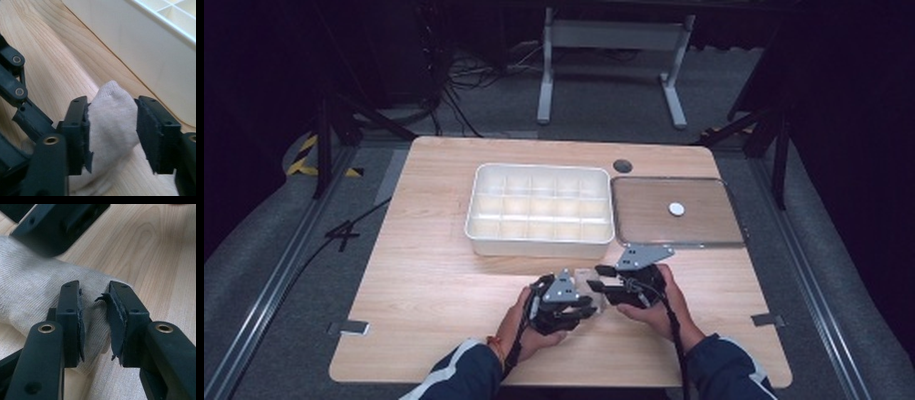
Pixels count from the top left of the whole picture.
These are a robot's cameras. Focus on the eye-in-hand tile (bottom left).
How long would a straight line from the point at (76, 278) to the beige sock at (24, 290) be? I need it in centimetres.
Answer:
2.6 cm.
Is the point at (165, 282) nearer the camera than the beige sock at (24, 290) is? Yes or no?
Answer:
No.
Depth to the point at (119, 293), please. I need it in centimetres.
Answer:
8.5 cm.
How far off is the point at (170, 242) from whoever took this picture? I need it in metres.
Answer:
0.194 m.
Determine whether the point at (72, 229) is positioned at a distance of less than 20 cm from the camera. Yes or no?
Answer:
Yes.
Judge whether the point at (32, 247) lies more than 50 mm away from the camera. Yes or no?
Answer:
Yes.
